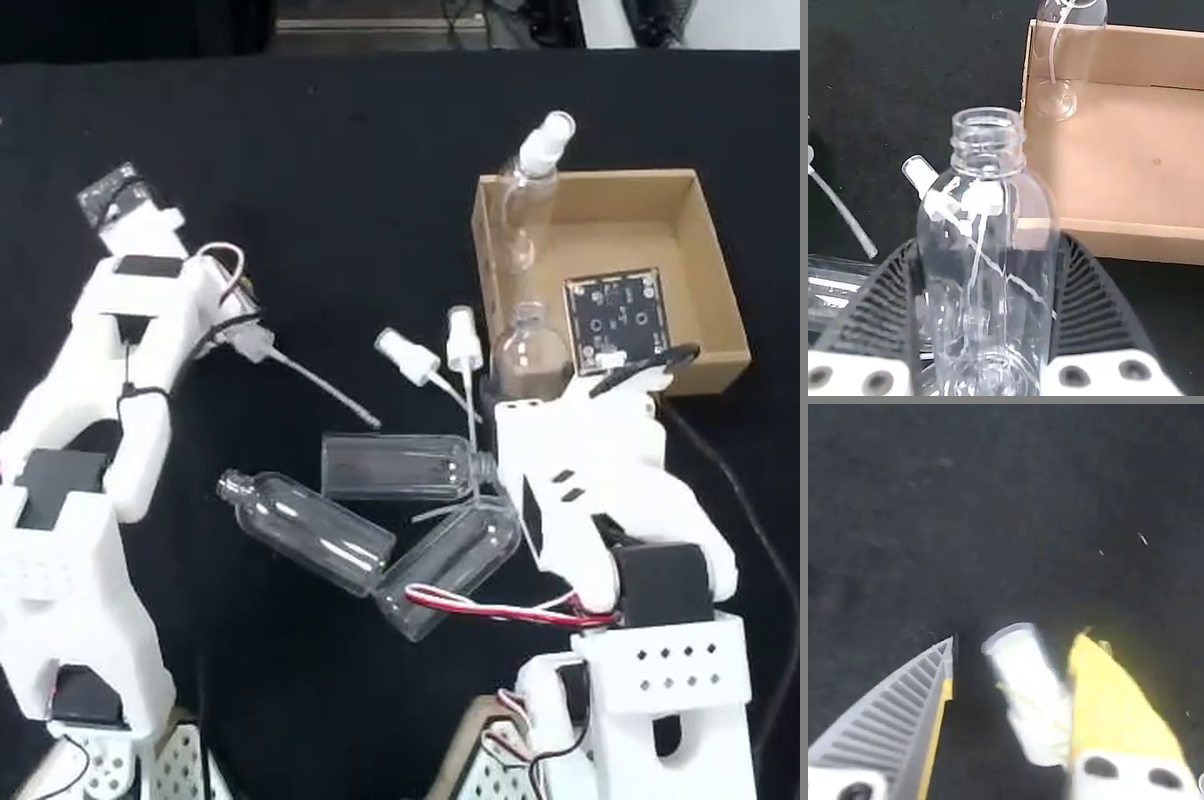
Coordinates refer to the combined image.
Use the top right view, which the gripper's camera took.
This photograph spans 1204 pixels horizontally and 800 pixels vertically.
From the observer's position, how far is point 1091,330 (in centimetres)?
9.0

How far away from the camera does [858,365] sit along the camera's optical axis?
7.8 cm

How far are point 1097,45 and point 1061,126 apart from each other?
60 mm

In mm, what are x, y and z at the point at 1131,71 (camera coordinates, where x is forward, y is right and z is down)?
(287, 96, -97)

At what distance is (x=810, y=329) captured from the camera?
0.694 ft

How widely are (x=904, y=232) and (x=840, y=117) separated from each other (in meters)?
0.106

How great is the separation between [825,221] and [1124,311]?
0.705ft

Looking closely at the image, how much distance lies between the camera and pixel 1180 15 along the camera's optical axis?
13.01 inches

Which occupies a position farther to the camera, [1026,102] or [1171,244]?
[1026,102]

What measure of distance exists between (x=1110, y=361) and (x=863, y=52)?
0.989ft

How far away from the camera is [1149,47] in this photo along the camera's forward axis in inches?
10.66

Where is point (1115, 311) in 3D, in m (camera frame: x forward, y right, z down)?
(0.095, 0.027, 0.028)

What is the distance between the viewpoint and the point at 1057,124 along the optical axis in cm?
28.3

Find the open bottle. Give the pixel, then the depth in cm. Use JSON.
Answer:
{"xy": [987, 247], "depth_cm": 11.0}

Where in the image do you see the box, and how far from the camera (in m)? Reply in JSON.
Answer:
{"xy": [1140, 232], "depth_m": 0.193}

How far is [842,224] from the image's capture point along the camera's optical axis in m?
0.248

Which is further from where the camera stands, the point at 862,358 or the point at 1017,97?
the point at 1017,97

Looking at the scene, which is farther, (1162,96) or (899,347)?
(1162,96)

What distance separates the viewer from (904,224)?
0.247 meters
